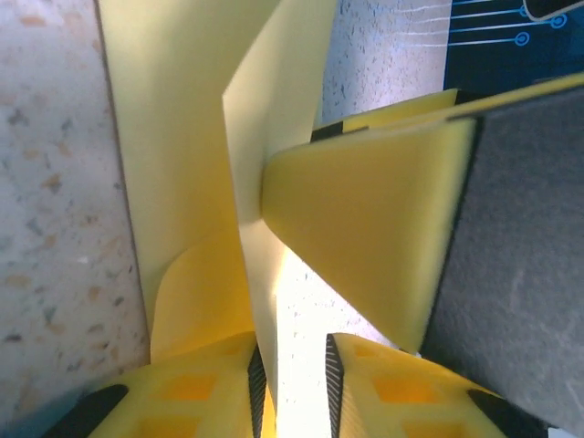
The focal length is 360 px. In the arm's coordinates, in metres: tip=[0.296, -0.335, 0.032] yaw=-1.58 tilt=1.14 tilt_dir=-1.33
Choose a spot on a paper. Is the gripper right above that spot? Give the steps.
Paper: pixel (187, 137)
Spot straight below the gripper: (242, 333)
Gap right in the image: about -0.013 m
Gap up in the image: about 0.054 m
Image right, in the arm's axes = (cos(yaw), sin(yaw)) = (cos(-1.58), sin(-1.58)) = (-0.009, -1.000)
Image up, in the arm's axes = (-sin(yaw), cos(yaw)) = (1.000, -0.009)
Move = gap right * image right + gap up * image up = -0.013 * (-0.009, -1.000) + 0.054 * (1.000, -0.009) = (0.054, 0.013) m
Goal = tip + move = (0.296, -0.335) + (0.054, 0.013) = (0.350, -0.322) m
Distance to move = sqrt(0.054^2 + 0.013^2) = 0.056 m
Lined up (within 0.02 m)? 0.056 >= 0.02, so no
